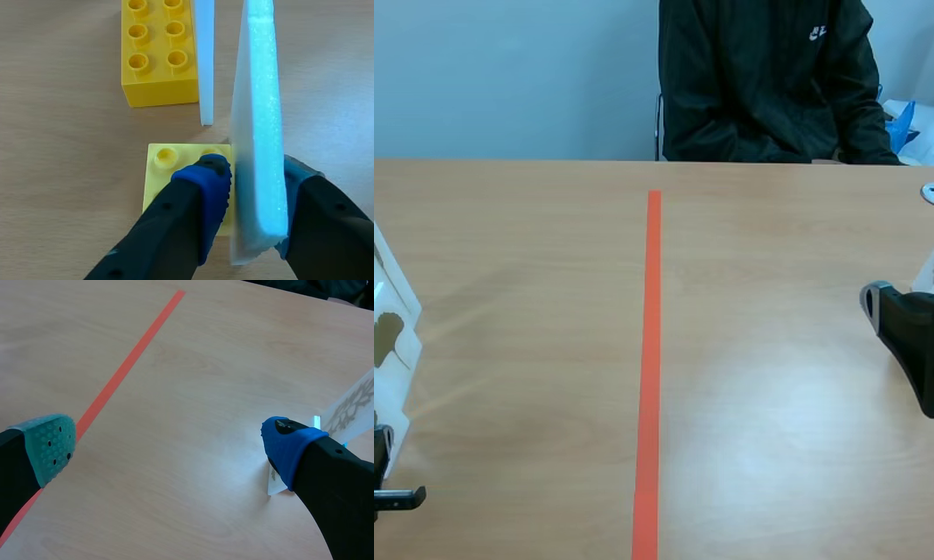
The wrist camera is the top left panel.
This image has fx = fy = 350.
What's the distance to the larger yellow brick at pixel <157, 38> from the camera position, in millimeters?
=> about 154 mm
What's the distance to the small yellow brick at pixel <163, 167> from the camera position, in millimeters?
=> about 136 mm
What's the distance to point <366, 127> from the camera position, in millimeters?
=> about 152 mm
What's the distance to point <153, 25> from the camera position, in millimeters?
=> about 158 mm
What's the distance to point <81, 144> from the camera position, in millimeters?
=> about 154 mm
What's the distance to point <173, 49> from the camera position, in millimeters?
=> about 151 mm
